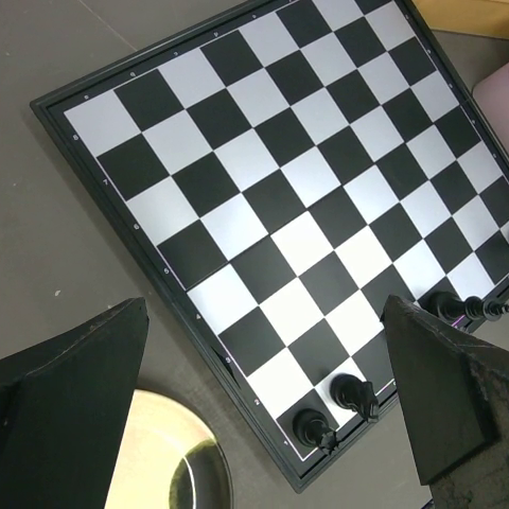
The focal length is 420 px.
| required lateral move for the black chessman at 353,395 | Right |
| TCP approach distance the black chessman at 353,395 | 2.7cm |
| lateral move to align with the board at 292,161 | 2.1cm to the right |
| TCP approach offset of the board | 17.2cm |
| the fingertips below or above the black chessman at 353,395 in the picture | Above |
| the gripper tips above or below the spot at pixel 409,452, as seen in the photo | Above |
